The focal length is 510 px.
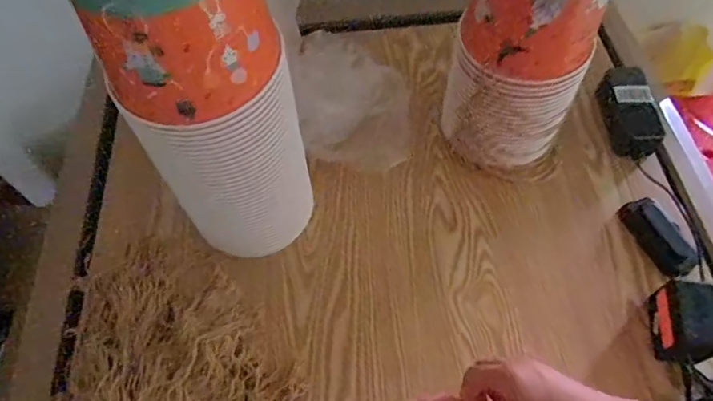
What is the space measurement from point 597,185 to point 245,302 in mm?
502

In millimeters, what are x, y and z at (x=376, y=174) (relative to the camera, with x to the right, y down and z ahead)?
(29, -37, 724)

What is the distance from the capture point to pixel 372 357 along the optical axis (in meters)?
0.605

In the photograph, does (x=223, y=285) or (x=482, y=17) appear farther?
(x=223, y=285)

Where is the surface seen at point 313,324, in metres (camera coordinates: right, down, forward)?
(-0.052, 0.151, 0.624)

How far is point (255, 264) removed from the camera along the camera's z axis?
66.3 cm

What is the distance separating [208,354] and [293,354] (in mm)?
97

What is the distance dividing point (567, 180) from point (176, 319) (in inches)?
21.73

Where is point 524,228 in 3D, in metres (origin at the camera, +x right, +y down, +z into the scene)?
(0.228, 0.039, 0.695)

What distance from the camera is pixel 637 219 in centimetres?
67.7

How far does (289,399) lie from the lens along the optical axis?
1.873 feet

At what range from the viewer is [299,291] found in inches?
25.46

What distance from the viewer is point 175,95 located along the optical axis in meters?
0.414

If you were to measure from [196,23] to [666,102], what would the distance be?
0.747 m

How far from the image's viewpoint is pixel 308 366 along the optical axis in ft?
1.953

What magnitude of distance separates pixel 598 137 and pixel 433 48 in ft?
0.983

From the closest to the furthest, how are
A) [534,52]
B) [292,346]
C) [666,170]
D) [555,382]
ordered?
[555,382]
[534,52]
[292,346]
[666,170]

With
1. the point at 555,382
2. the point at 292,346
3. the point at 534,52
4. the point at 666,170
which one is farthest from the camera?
the point at 666,170

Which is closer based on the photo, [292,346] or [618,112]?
[292,346]

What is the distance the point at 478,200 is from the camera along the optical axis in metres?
0.714

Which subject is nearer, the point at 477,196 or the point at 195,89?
the point at 195,89

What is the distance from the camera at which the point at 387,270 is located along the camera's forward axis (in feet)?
2.157

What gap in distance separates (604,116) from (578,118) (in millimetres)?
35
